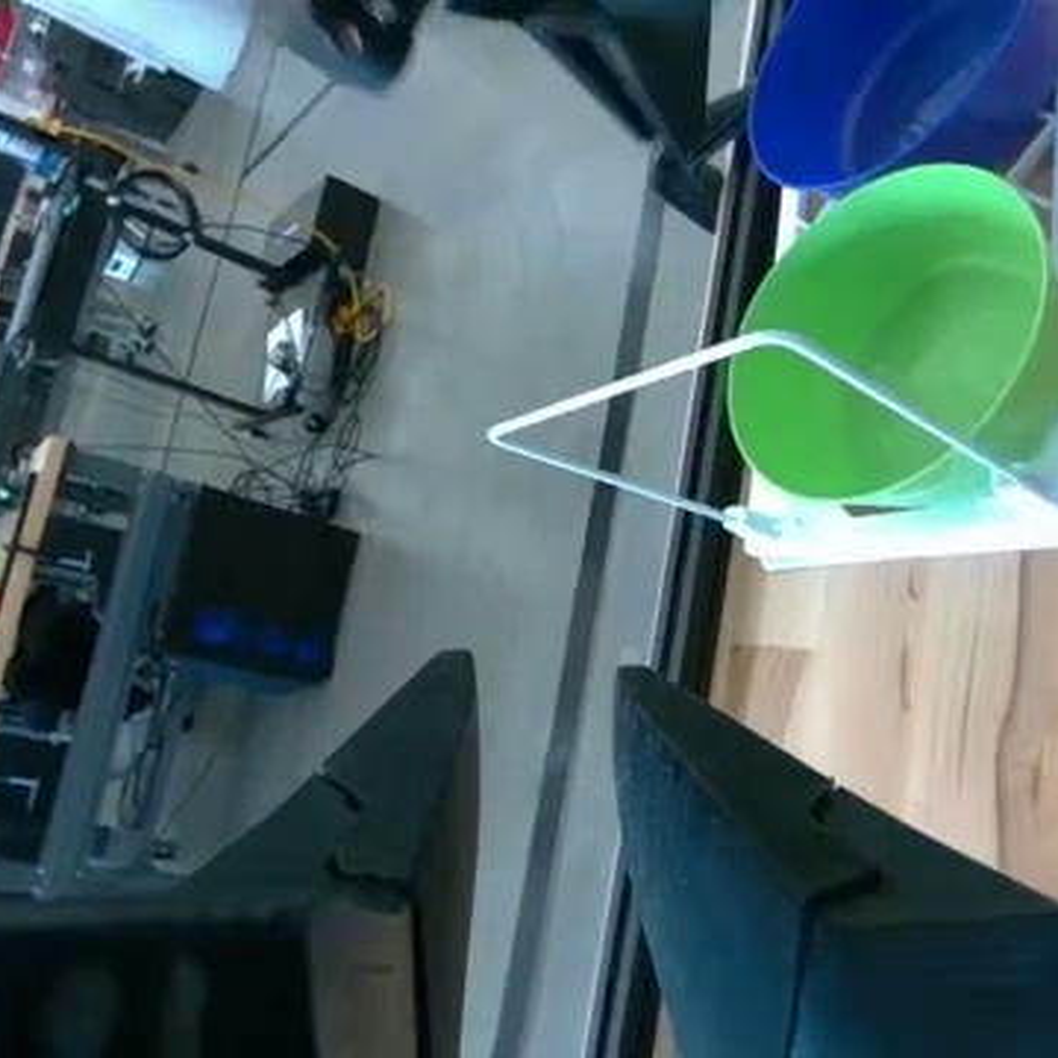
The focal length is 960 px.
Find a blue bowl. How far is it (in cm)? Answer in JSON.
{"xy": [906, 83], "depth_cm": 39.0}
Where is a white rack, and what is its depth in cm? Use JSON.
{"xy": [1044, 509], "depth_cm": 29.0}
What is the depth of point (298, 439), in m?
3.198
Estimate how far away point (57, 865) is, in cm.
251.8
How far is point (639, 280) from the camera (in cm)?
195.7
